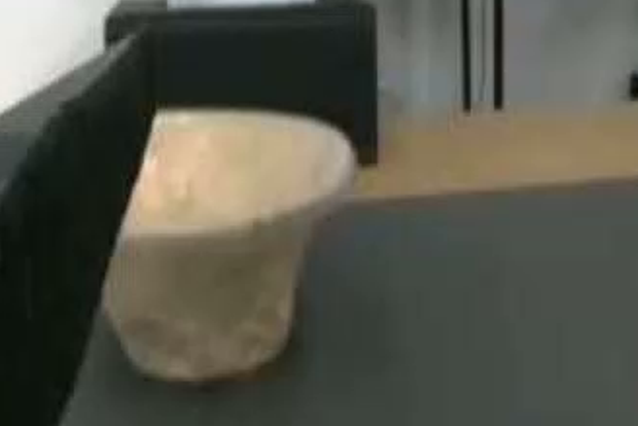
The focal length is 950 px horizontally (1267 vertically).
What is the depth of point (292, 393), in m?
0.407
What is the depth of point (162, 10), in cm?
72.5
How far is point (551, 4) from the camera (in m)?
3.210
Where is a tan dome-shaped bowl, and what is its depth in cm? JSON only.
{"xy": [236, 189], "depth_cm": 50.4}
